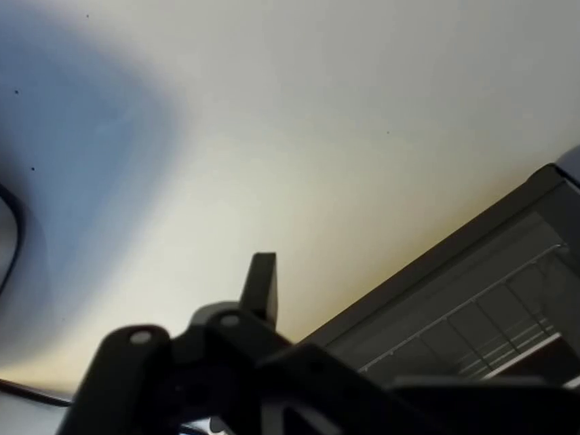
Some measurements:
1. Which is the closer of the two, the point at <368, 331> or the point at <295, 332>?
The point at <368, 331>.
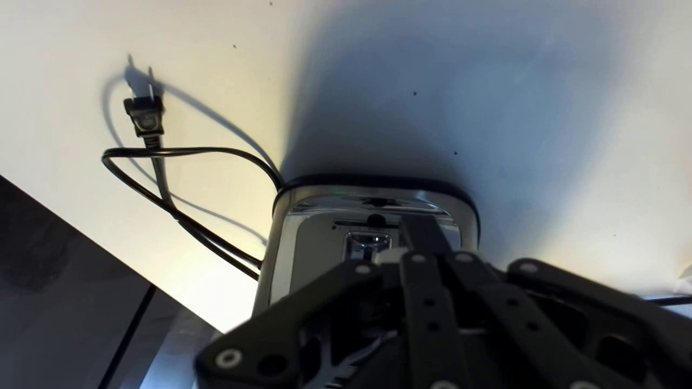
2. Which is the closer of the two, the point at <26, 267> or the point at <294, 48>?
The point at <294, 48>.
